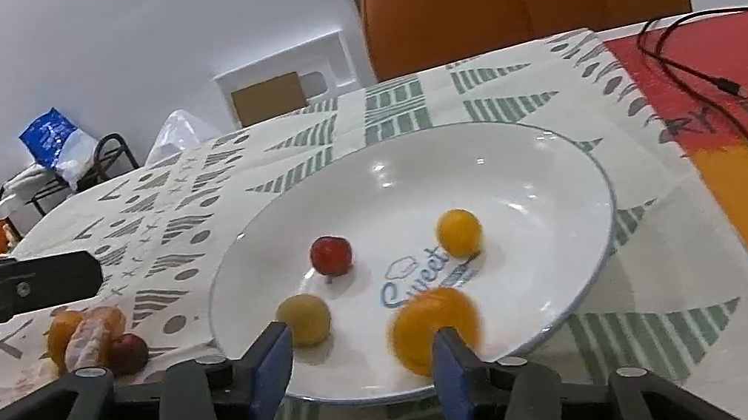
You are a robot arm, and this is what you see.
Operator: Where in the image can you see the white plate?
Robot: column 552, row 167
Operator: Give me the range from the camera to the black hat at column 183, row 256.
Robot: Not found
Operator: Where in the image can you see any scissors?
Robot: No scissors in view
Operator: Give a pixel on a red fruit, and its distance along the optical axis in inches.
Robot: column 331, row 253, 11.7 inches
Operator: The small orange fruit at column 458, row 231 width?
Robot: 0.9 inches
